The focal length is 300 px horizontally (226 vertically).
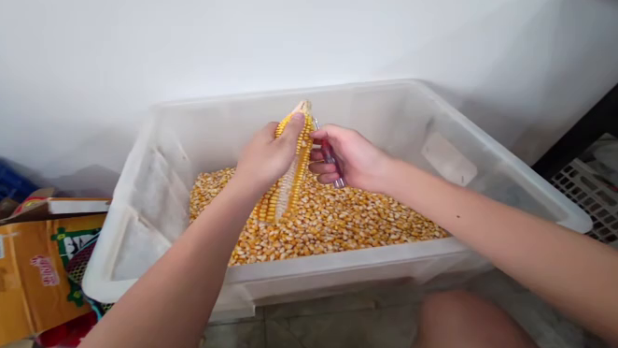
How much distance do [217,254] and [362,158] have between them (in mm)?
185

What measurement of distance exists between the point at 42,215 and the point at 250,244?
363mm

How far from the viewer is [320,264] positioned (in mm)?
310

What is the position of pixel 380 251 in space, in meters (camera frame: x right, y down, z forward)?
(0.065, 0.092, 0.318)

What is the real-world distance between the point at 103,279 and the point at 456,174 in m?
0.493

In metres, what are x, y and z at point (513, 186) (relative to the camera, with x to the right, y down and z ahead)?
(0.248, 0.015, 0.405)

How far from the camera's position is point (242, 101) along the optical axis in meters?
0.510

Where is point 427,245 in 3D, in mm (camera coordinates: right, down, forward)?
(112, 86, 328)

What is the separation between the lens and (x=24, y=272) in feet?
1.527

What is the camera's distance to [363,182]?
35.0 centimetres

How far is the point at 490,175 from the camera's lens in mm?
437

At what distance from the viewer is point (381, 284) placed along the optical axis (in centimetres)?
52.2

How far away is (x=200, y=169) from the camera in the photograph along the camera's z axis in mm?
678

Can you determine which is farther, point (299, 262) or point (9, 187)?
point (9, 187)

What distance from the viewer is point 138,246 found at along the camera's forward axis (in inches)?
14.30

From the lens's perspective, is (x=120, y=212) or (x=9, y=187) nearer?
(x=120, y=212)

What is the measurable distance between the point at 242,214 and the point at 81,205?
0.421 metres

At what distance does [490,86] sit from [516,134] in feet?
0.861

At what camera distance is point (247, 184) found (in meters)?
0.289

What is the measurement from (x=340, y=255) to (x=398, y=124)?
40.3 centimetres
